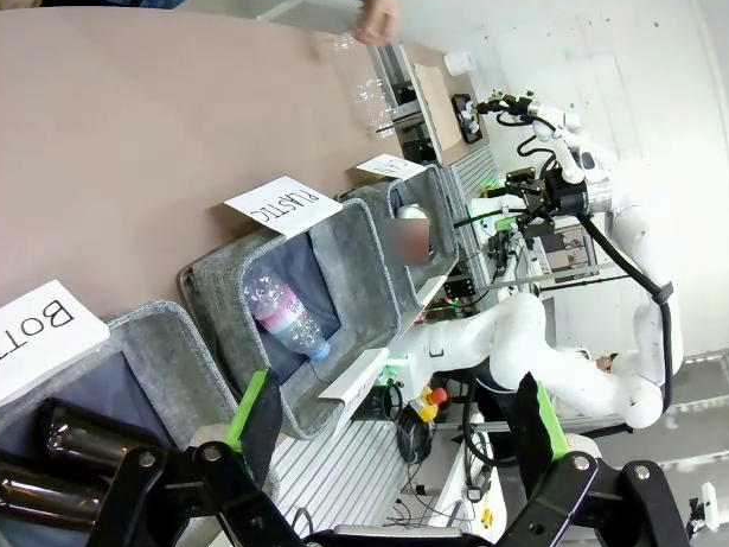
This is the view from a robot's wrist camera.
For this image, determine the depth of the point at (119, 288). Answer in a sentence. The depth of the point at (119, 288) is 38.3 cm.
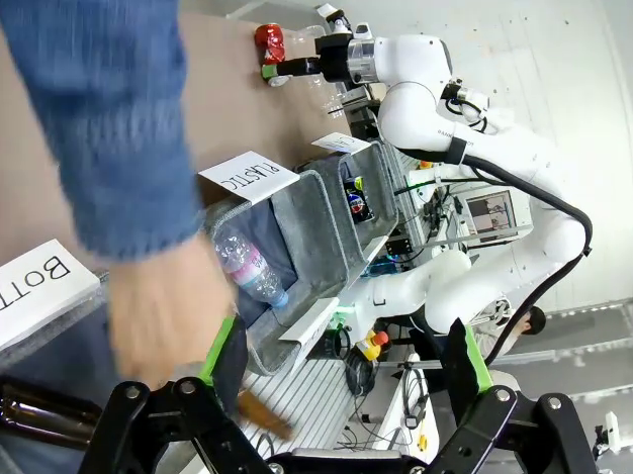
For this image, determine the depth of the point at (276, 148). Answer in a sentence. The depth of the point at (276, 148) is 70.0 cm.
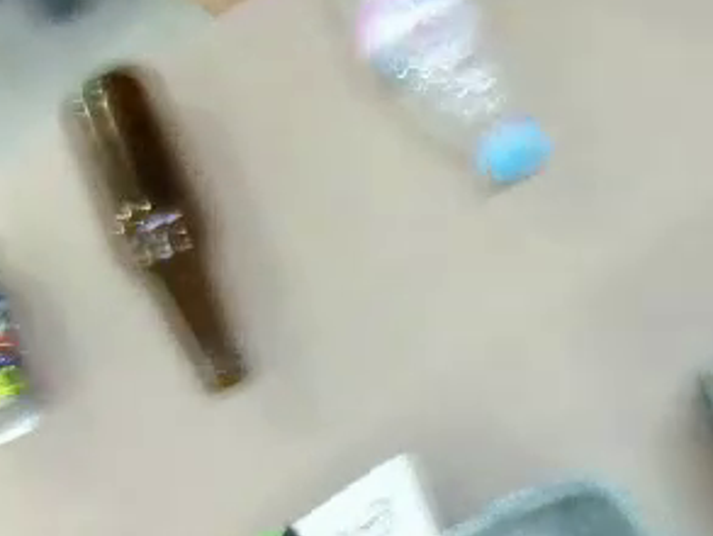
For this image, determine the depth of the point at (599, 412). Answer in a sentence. The depth of the point at (599, 412) is 43.6 cm.
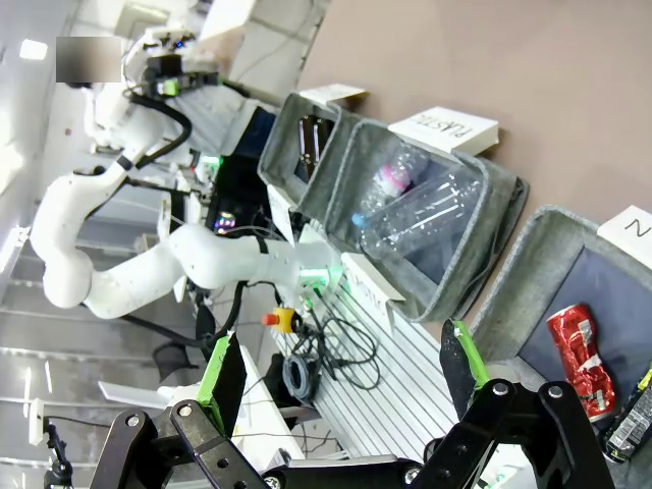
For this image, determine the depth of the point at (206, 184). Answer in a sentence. The depth of the point at (206, 184) is 202.2 cm.
